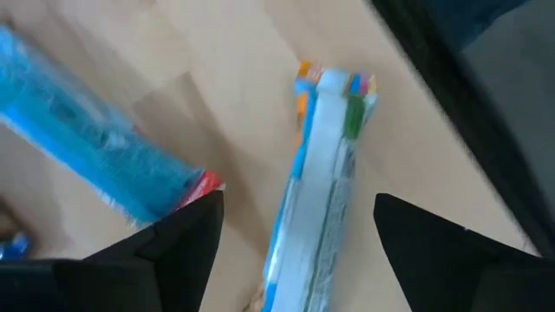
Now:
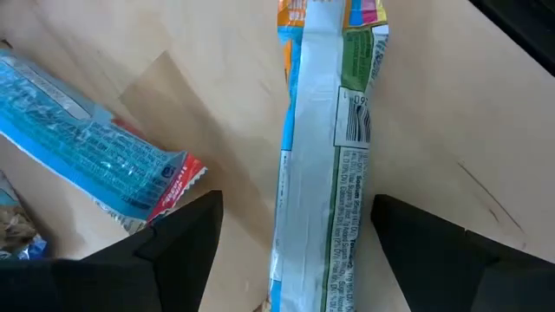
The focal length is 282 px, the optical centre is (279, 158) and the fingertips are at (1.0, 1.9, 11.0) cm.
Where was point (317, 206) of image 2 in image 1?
[313, 224]
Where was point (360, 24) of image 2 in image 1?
[357, 93]
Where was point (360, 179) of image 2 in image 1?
[345, 207]
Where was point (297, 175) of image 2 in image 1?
[301, 198]
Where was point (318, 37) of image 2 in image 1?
[328, 99]
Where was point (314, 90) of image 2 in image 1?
[322, 136]
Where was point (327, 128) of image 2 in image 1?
[327, 167]
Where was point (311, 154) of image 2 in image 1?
[314, 184]
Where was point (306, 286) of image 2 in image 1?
[298, 286]
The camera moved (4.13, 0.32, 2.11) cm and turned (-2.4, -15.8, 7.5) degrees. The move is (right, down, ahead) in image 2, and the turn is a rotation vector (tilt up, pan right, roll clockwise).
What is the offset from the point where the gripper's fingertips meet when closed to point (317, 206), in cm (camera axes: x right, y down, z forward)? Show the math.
In image 1: (313, 224)
Lens distortion: small
With the camera's turn undone = (313, 224) rotated by (2.4, 15.8, -7.5) degrees = (404, 206)
Disparity in x = 404 - 317 = 87 px
Pixels from centre = 404 - 279 = 125 px
Depth = (focal length · move right - pixels from centre · move ahead) / disparity = (282 · 4.13 - 125 · 2.11) / 87 = (1164.66 - 263.75) / 87 = 900.91 / 87 = 10.4 cm
Right of the camera = (x - centre x) · depth / focal length = (317 - 279) · 10.4 / 282 = 1.4 cm
Down from the camera = (y - centre y) · depth / focal length = (206 - 158) · 10.4 / 282 = 1.8 cm
From the fingertips = (right, down, depth) - fingertips = (1.4, 1.8, 10.4) - (1.0, 1.9, 11.0) = (0.4, -0.1, -0.6) cm
Would closing now pinch that exact spot? yes
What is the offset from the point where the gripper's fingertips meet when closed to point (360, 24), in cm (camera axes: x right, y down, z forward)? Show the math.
In image 1: (357, 93)
Lens distortion: small
With the camera's turn undone = (357, 93) rotated by (2.4, 15.8, -7.5) degrees = (440, 55)
Disparity in x = 440 - 360 = 80 px
Pixels from centre = 440 - 279 = 161 px
Depth = (focal length · move right - pixels from centre · move ahead) / disparity = (282 · 4.13 - 161 · 2.11) / 80 = (1164.66 - 339.71) / 80 = 824.95 / 80 = 10.3 cm
Right of the camera = (x - centre x) · depth / focal length = (360 - 279) · 10.3 / 282 = 3.0 cm
Down from the camera = (y - centre y) · depth / focal length = (24 - 158) · 10.3 / 282 = -4.9 cm
From the fingertips = (right, down, depth) - fingertips = (3.0, -4.9, 10.3) - (1.0, 1.9, 11.0) = (2.0, -6.8, -0.7) cm
Would closing now pinch that exact spot? no
